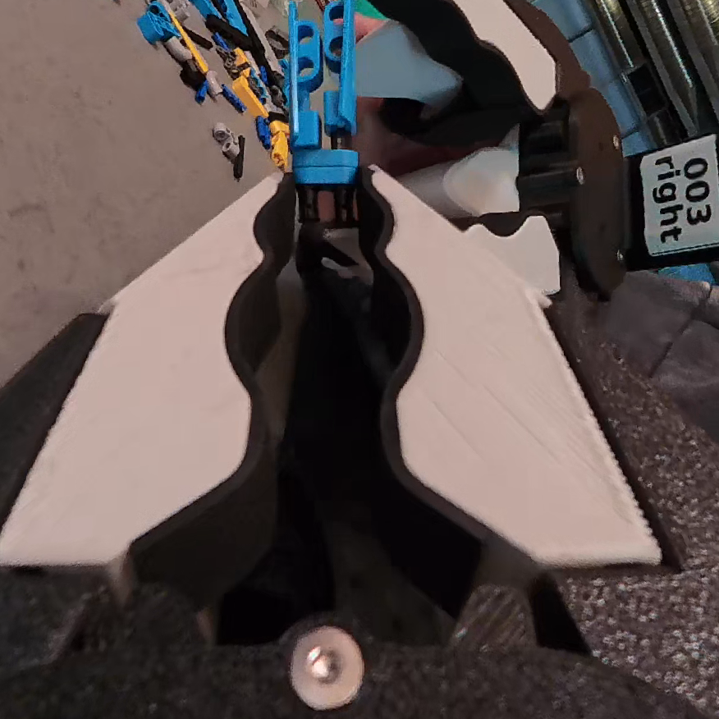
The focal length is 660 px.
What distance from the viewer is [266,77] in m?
0.490

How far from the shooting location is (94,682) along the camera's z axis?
0.055 meters

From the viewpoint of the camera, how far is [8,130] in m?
0.196

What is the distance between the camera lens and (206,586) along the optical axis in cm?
7.8

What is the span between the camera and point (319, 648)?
60 millimetres

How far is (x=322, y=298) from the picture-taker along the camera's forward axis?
35.9 centimetres

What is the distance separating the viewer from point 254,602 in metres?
0.209
